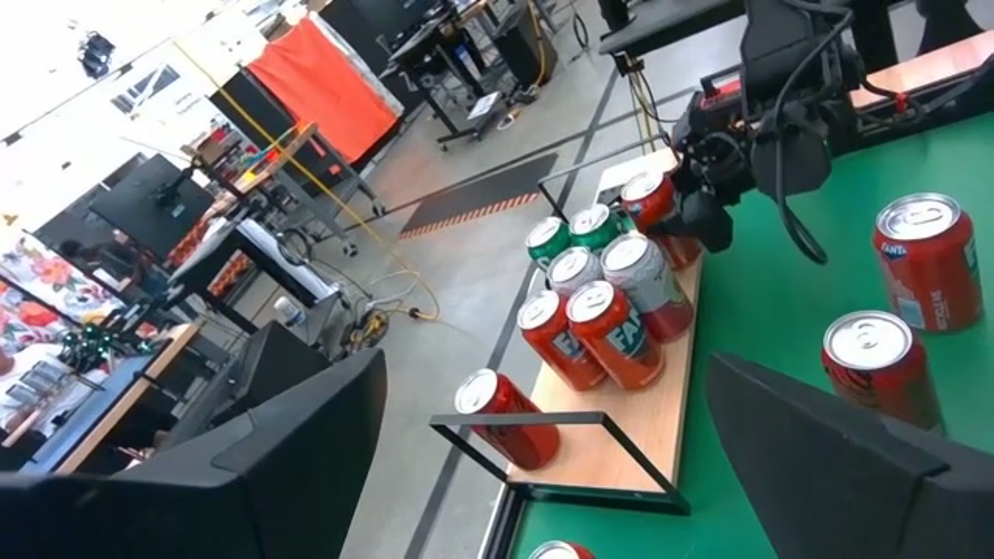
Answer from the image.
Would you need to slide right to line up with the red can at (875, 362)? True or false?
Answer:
true
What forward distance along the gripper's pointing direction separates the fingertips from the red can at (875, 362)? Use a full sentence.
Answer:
The along-axis distance from the fingertips to the red can at (875, 362) works out to 218mm.
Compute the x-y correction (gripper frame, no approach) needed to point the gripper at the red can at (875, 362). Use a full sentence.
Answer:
To center the red can at (875, 362) on the tool axis, the gripper moves 255mm right and 118mm down.
